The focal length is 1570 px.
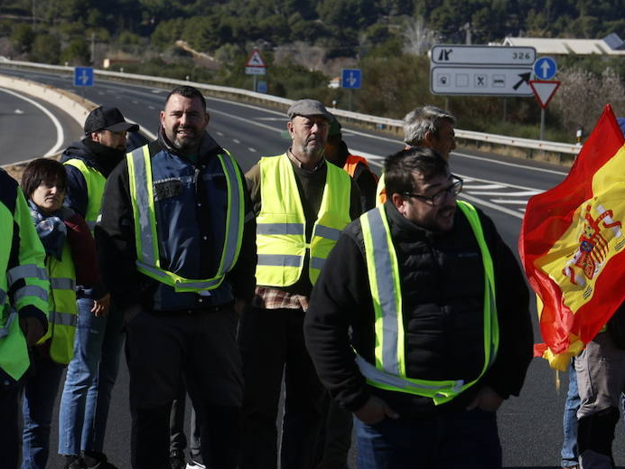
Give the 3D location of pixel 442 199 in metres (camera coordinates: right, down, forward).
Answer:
(0.41, -0.11, 5.03)

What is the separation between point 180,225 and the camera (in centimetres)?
707

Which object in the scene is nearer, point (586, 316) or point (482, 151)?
point (586, 316)

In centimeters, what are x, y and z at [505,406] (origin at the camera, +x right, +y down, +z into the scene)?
(127, 113, 1041)

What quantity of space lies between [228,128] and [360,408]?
50603 mm

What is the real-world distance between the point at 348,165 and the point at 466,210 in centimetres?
378

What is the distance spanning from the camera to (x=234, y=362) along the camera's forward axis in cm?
719

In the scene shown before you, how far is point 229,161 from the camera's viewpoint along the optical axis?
7191 millimetres

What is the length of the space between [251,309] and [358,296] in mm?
2654

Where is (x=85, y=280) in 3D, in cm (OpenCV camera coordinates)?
(-111, 22, 767)

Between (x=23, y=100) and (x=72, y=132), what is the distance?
2069 cm

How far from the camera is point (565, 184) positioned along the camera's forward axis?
8.04 metres

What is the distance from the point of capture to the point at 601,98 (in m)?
62.9

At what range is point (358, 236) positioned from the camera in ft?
17.0

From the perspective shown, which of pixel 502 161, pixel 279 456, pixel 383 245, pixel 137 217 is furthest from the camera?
pixel 502 161

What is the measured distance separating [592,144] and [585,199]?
0.96 feet

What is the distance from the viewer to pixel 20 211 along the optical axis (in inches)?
246

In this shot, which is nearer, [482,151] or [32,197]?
[32,197]

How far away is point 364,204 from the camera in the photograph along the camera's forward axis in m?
8.11

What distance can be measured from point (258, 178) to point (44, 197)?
1062 mm

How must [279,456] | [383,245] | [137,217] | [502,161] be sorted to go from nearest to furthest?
[383,245] → [137,217] → [279,456] → [502,161]

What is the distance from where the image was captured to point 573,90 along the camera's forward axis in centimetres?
6158
